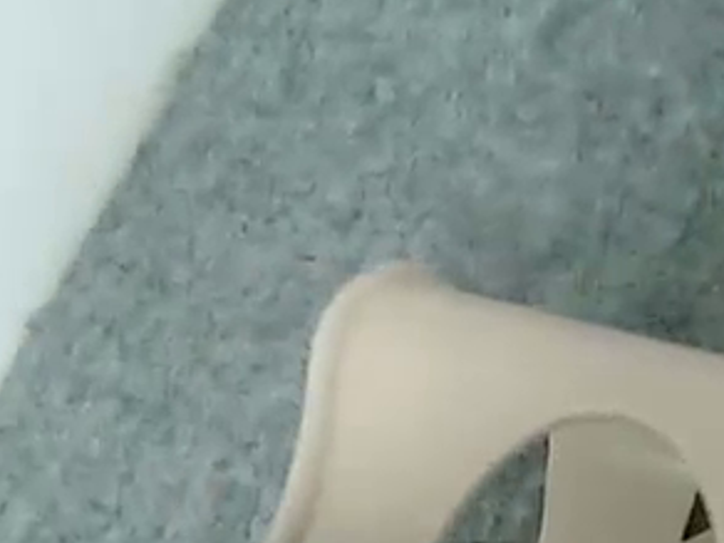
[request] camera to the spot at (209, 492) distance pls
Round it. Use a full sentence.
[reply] The range from the camera to the spot at (209, 492) is 23 cm.
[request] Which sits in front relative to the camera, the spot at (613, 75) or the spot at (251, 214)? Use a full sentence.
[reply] Between the spot at (613, 75) and the spot at (251, 214), the one closer to the camera is the spot at (613, 75).
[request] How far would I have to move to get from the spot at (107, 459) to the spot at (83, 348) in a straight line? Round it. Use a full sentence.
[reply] The distance from the spot at (107, 459) to the spot at (83, 348) is 3 cm.
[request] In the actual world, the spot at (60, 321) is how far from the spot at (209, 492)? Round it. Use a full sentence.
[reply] The straight-line distance between the spot at (60, 321) and the spot at (209, 492) is 6 cm.
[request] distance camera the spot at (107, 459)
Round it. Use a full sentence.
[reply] From the look of it, the spot at (107, 459) is 24 cm from the camera.
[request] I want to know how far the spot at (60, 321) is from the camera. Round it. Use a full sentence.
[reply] From the look of it, the spot at (60, 321) is 26 cm from the camera.
